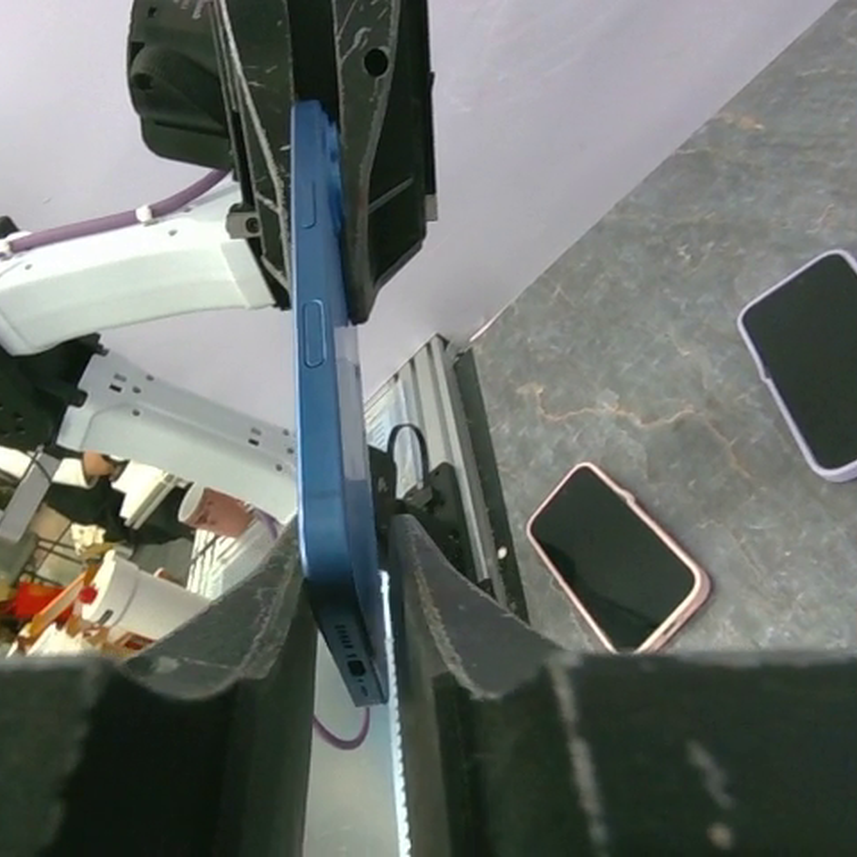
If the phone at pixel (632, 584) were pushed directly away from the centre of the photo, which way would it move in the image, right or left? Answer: Right
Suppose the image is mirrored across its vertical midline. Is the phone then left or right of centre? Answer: Left
